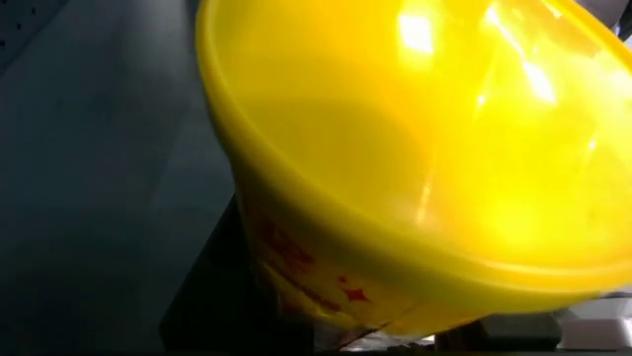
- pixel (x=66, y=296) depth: 197 millimetres
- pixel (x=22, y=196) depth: 221 millimetres
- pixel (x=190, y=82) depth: 305 millimetres
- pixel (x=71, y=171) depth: 236 millimetres
